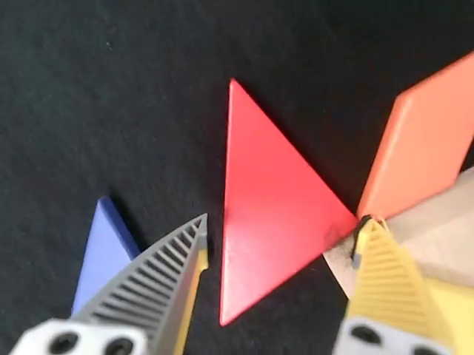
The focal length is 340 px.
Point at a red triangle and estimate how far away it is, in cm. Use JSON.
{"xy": [284, 217], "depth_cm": 12.1}
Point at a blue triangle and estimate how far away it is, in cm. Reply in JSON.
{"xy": [111, 248], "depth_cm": 12.5}
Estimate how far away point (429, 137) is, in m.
0.11
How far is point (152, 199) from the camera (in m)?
0.13
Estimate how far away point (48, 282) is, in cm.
14.1
